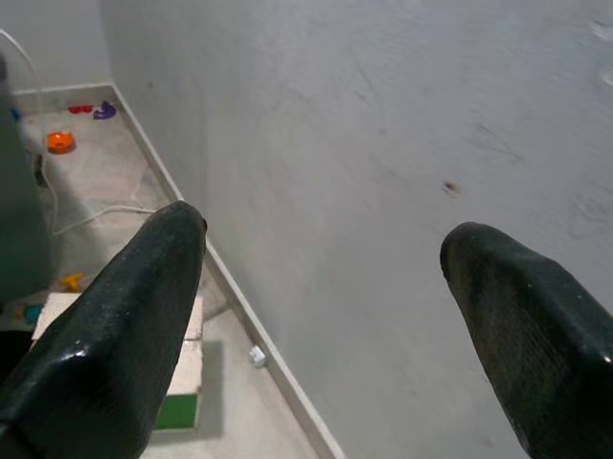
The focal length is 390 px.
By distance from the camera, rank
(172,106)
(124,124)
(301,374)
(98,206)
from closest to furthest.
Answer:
1. (301,374)
2. (172,106)
3. (98,206)
4. (124,124)

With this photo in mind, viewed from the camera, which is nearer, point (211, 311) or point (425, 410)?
point (425, 410)

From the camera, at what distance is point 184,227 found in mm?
88

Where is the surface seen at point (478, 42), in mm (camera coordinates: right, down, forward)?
(126, -136, 285)

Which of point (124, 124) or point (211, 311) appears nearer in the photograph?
point (211, 311)

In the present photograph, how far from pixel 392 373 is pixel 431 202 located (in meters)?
0.24

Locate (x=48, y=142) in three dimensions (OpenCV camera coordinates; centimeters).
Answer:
(-77.2, -25.3, 115.4)

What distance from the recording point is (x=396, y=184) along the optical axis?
39.5 cm

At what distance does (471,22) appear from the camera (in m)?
0.28

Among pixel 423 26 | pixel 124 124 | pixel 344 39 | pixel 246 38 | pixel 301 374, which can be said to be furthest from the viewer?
pixel 124 124

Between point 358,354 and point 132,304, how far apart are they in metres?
0.51

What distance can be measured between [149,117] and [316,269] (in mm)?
778

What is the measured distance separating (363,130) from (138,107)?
0.97m

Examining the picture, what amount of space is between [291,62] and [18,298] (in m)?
0.82

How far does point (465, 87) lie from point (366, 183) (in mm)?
153

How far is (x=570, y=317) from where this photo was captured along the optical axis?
0.200 feet

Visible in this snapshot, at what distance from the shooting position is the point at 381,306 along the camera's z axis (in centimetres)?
46.6

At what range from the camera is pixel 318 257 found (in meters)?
0.56

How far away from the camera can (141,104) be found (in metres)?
1.12

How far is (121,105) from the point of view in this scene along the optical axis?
1295 millimetres

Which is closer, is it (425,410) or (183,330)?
(183,330)

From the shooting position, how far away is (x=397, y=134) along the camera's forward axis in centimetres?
37.4

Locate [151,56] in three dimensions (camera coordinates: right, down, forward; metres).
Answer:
(-0.370, -0.406, 0.923)
